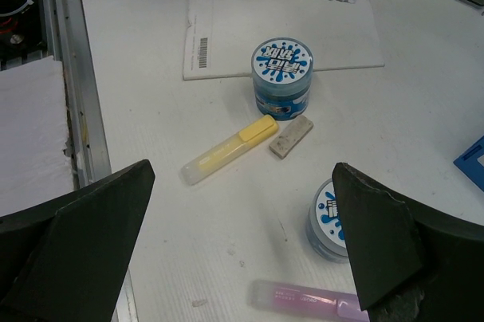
The pink highlighter at pixel x=307, y=298 is the goal; which way does the metal rail at pixel x=76, y=99 move relative to the camera: farther or closer?
closer
To place the pink highlighter at pixel x=307, y=298 at the jar at pixel x=327, y=218, would a person move it down or up in the picture?
up
To bring the jar at pixel x=327, y=218 to the metal rail at pixel x=76, y=99, should the robot move it toward the left or the right side of the image?
left
Image-space vertical direction needed to move the metal rail at pixel x=76, y=99 onto the jar at pixel x=327, y=218: up or down?
down
in the image, relative to the metal rail at pixel x=76, y=99, is the pink highlighter at pixel x=307, y=298 left or right?
right
camera-relative depth of the jar at pixel x=327, y=218 versus the metal rail at pixel x=76, y=99: farther or closer?
closer
